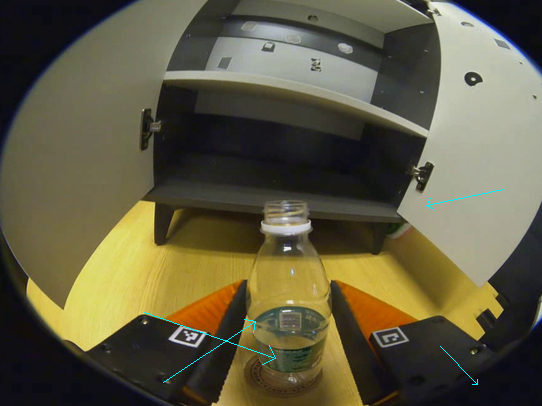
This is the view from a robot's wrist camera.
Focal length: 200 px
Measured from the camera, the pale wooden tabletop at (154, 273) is 26.4 centimetres away.
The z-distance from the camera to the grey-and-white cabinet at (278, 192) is 31.7 centimetres.
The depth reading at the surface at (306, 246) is 12.2 centimetres.
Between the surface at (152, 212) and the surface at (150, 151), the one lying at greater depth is the surface at (152, 212).
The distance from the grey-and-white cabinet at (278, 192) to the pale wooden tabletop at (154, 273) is 25.7 centimetres.
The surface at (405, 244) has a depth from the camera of 42.2 centimetres.
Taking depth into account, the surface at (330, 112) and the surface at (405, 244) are 44.7 centimetres apart.
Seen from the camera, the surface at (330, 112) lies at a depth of 46.7 centimetres.
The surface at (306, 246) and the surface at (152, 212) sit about 41.7 centimetres from each other.
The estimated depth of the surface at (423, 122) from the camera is 27.3 centimetres.
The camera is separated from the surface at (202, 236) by 36.5 centimetres.
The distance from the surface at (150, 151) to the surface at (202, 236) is 20.9 centimetres.
